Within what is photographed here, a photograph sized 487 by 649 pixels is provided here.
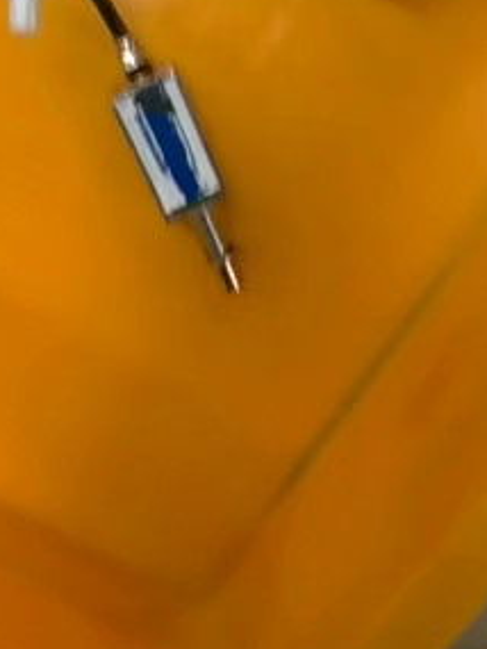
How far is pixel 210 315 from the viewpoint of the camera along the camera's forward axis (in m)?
0.225

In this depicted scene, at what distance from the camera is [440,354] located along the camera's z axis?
21.3cm

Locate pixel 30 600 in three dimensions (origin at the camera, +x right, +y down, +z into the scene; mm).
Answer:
(-52, 68, 213)

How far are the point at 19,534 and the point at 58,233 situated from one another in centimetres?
8.1

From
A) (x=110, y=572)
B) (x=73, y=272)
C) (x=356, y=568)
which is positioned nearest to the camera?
(x=356, y=568)

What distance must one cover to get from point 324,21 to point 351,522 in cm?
11.3

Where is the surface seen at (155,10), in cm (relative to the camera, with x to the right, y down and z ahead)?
(-2.0, -6.9, 20.2)

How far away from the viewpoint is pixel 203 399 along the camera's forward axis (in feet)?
0.760

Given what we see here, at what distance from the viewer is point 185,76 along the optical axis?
207mm

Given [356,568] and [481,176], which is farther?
[481,176]

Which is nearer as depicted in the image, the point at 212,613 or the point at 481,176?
the point at 481,176

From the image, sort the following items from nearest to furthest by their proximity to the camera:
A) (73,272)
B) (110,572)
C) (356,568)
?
(356,568), (73,272), (110,572)

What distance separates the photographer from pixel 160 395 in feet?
0.755

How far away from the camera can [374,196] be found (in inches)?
8.67

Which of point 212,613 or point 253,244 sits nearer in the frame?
point 253,244

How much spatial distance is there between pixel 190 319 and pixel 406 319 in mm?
54

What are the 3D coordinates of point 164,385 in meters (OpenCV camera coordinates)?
(-0.020, 0.016, 0.229)

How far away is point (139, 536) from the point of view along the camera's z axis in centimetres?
24.2

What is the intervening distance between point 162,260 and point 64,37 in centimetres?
5.6

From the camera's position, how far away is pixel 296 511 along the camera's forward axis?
233 millimetres

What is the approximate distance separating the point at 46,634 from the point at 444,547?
0.095m

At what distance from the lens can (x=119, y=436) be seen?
0.233m
